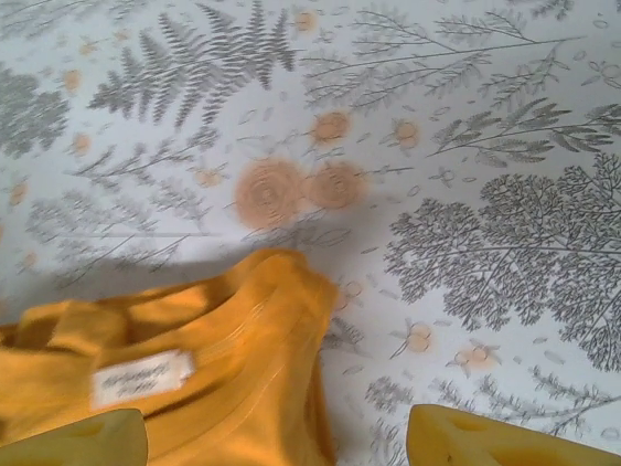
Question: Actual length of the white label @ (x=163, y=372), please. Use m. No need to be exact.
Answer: It measures roughly 0.05 m.

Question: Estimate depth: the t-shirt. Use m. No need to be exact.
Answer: Around 0.19 m.

